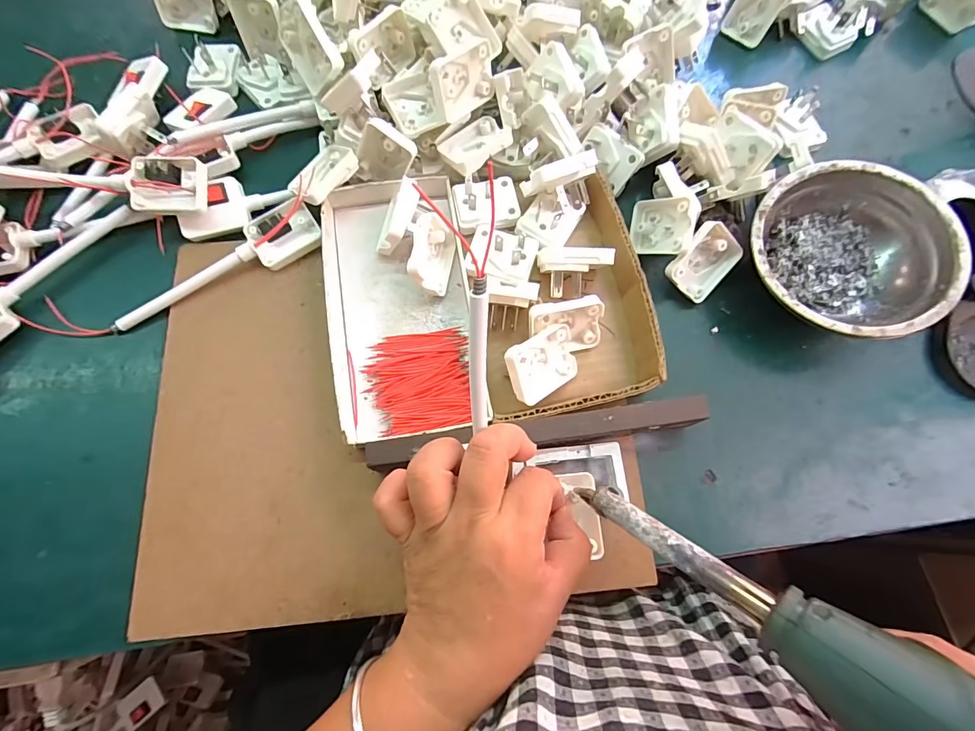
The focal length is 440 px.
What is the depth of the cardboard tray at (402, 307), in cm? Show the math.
Endpoints: (326, 309), (655, 309)
Actual span ≈ 22.4 cm
Apparent span = 655 - 326 = 329 px
Depth = focal length * actual span / apparent span = 440 * 22.4 / 329 = 30.0 cm
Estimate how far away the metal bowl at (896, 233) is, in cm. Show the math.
Endpoints: (750, 252), (972, 252)
Actual span ≈ 15.6 cm
Apparent span = 972 - 750 = 222 px
Depth = focal length * actual span / apparent span = 440 * 15.6 / 222 = 30.9 cm
